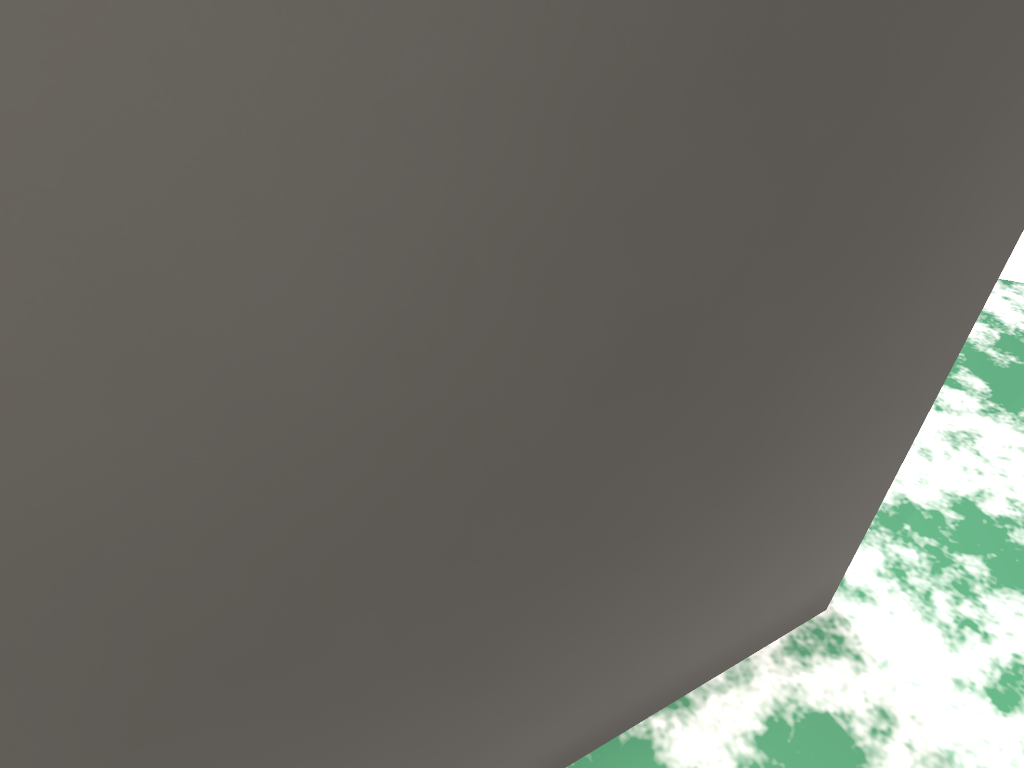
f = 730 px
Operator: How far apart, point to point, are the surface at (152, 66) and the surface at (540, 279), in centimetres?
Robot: 8.5 centimetres
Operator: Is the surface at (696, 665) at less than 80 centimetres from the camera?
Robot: yes
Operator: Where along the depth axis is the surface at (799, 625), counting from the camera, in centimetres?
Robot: 41.8 centimetres
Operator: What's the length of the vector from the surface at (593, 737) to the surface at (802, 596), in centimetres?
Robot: 13.5 centimetres
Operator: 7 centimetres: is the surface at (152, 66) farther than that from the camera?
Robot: yes
